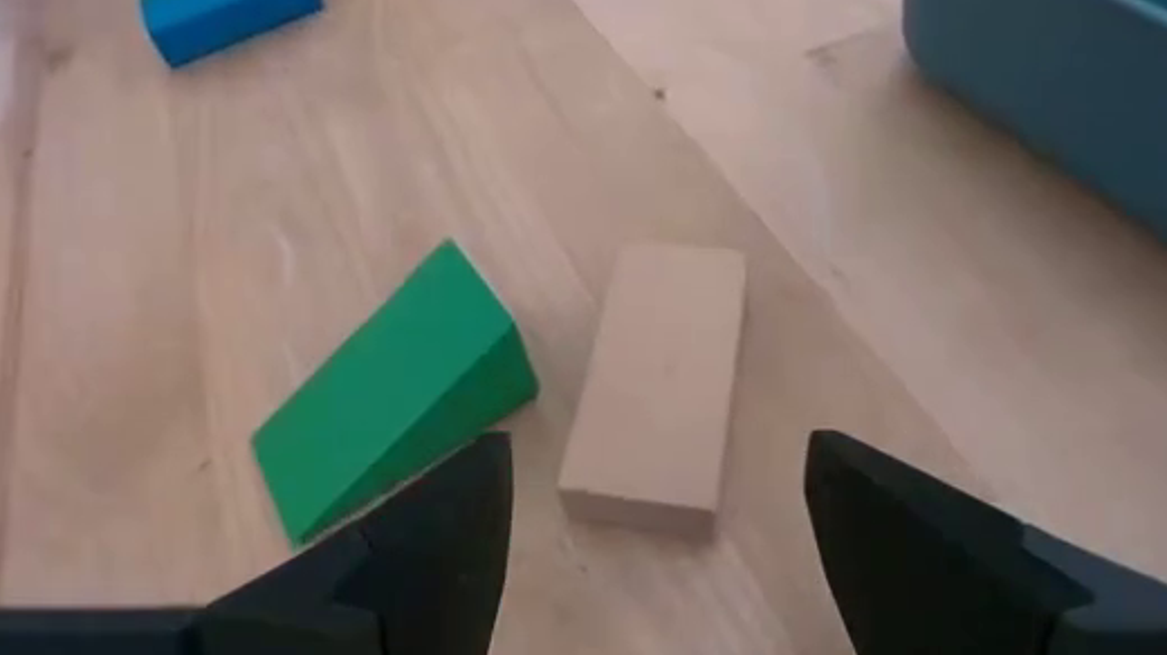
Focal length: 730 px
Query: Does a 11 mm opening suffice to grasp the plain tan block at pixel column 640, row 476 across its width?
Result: Nope.
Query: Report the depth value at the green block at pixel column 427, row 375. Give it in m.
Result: Maybe 0.143 m.
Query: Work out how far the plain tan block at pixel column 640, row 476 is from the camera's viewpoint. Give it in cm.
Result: Somewhere near 13.0 cm.
